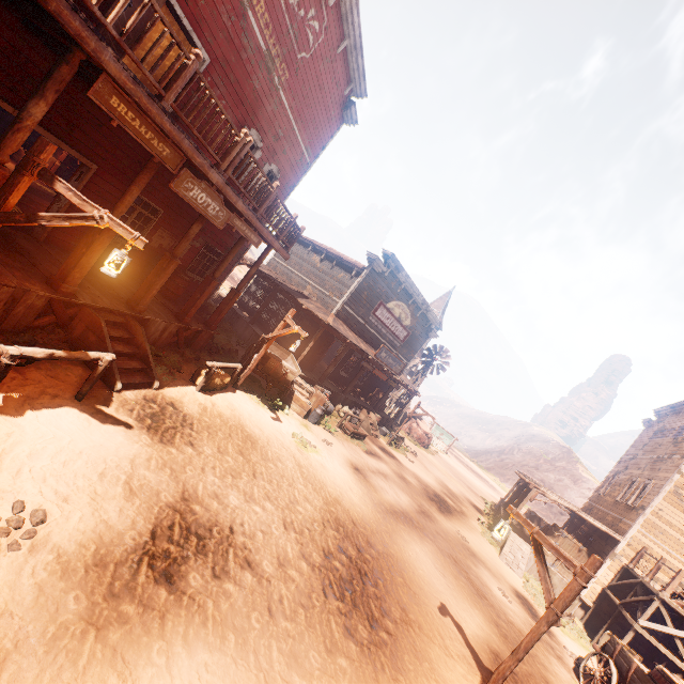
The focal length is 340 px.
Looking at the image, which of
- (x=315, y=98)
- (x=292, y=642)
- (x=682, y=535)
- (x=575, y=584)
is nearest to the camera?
(x=292, y=642)

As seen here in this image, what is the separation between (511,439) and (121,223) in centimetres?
8121

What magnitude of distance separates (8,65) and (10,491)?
746 centimetres

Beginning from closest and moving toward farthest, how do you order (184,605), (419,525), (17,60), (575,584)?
(184,605)
(575,584)
(17,60)
(419,525)

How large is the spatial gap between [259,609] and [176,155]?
7648mm

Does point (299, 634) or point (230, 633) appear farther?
point (299, 634)

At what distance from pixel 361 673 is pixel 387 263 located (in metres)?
17.2

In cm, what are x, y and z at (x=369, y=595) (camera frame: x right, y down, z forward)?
(54, 499, 673)

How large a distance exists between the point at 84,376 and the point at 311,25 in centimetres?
1241

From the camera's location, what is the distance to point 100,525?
14.1ft

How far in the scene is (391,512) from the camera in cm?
1156

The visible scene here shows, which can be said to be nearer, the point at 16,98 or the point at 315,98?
the point at 16,98

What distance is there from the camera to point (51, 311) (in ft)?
22.9

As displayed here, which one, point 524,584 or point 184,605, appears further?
point 524,584

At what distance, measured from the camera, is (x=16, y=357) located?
14.8ft

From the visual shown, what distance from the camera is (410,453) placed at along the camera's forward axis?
24.3 m

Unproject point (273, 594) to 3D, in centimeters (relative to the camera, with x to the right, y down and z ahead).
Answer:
(-104, 381, 516)

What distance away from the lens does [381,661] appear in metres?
5.46

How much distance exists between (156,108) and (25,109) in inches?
66.6

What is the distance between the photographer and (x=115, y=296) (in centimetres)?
865

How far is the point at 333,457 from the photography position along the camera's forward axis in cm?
1238

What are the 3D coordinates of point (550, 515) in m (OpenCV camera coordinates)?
(30.45, 25.31, 49.84)

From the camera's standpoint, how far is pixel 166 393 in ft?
27.1
